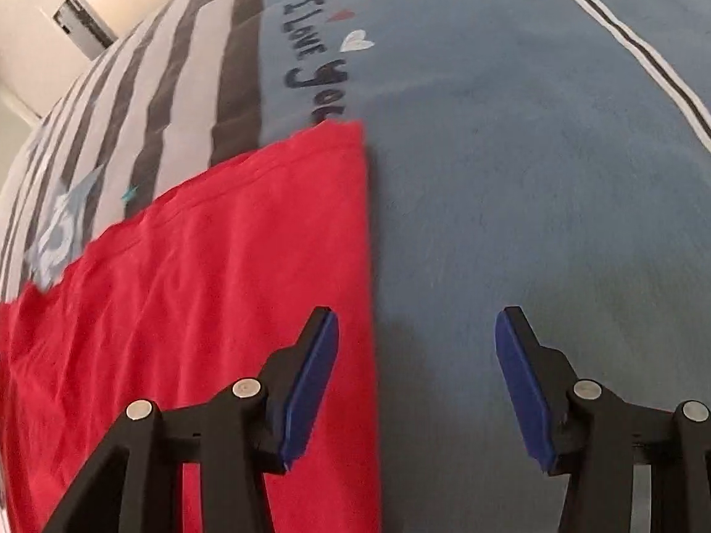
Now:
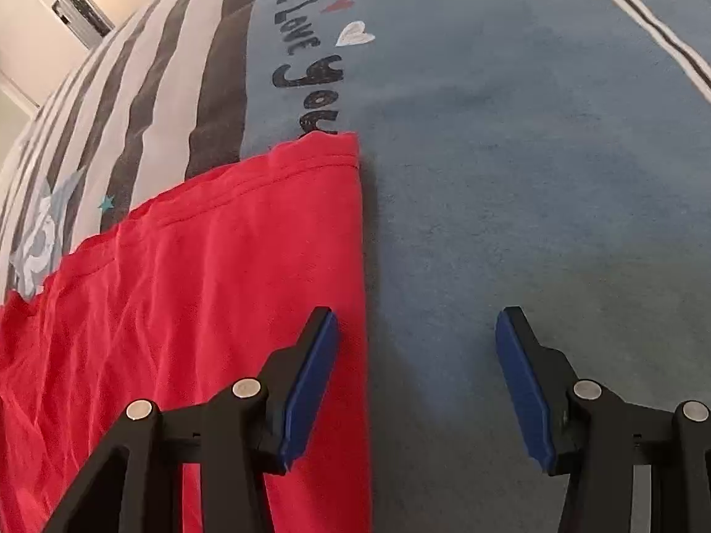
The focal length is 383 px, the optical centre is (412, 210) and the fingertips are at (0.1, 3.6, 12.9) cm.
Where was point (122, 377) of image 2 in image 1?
[151, 346]
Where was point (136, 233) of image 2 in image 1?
[163, 215]
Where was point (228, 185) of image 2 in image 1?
[252, 168]
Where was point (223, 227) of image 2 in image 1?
[248, 204]
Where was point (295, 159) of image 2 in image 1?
[311, 143]
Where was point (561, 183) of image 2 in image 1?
[548, 176]
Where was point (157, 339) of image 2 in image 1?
[186, 306]
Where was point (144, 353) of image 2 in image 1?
[173, 320]
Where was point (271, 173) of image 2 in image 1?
[291, 155]
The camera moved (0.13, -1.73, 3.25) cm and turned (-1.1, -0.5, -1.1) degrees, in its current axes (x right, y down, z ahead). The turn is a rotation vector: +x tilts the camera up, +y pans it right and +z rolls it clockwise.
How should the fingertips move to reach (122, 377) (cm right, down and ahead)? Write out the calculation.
In image 1: (151, 346)
Lens distortion: too large to triangulate
Depth by eye ≈ 13.6 cm
Right of the camera ≈ -14.6 cm
Down from the camera ≈ 8.4 cm
From the fingertips = (right, down, depth) - fingertips = (-14.6, 8.4, 13.6) - (0.1, 3.6, 12.9) = (-14.7, 4.8, 0.7) cm
Would the fingertips close on that exact spot? no
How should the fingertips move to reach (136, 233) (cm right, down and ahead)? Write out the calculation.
In image 1: (163, 215)
Lens distortion: too large to triangulate
Depth by eye ≈ 17.7 cm
Right of the camera ≈ -15.8 cm
Down from the camera ≈ 1.3 cm
From the fingertips = (right, down, depth) - fingertips = (-15.8, 1.3, 17.7) - (0.1, 3.6, 12.9) = (-15.9, -2.3, 4.8) cm
Would the fingertips close on that exact spot? no
